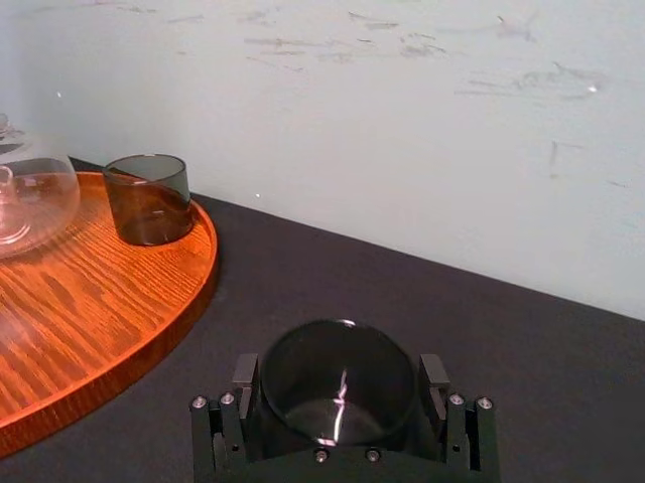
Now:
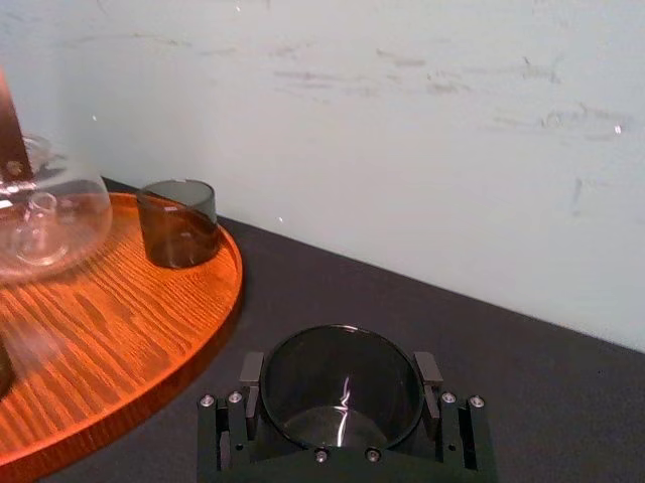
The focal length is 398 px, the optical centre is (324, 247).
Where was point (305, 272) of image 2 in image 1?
[283, 246]
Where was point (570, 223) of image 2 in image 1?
[547, 188]
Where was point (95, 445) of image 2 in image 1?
[61, 422]
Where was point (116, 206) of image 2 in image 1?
[84, 185]
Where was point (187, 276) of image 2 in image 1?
[161, 253]
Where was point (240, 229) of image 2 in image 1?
[215, 206]
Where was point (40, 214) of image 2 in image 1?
out of view
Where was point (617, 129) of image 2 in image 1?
[592, 88]
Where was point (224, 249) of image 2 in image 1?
[198, 225]
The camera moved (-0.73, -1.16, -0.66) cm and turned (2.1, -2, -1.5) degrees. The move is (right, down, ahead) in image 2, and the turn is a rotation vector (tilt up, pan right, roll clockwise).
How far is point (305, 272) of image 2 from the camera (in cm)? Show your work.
Match in image 1: (283, 246)
Lens distortion: small
Without the rotation = (283, 246) rotated by (-2.1, 2, 1.5) degrees = (297, 260)
Shift in y = 260 − 272 = -12 px
Pixels from centre = 260 − 247 = 13 px
Depth = (focal length × move down − pixels from centre × move ahead) ÷ shift = (398 × (-1.16) − 13 × (-0.66)) ÷ (-12) = (-461.68 − (-8.58)) ÷ (-12) = -453.1 ÷ (-12) = 37.8 cm
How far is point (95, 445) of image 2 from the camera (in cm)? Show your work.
Match in image 1: (61, 422)
Lens distortion: small
Without the rotation = (61, 422) rotated by (-2.1, 2, 1.5) degrees = (72, 429)
Shift in x = 72 − 95 = -23 px
Pixels from centre = 72 − 324 = -252 px
Depth = (focal length × move right − pixels from centre × move ahead) ÷ shift = (398 × (-0.73) − (-252) × (-0.66)) ÷ (-23) = (-290.54 − 166.32) ÷ (-23) = -456.86 ÷ (-23) = 19.9 cm
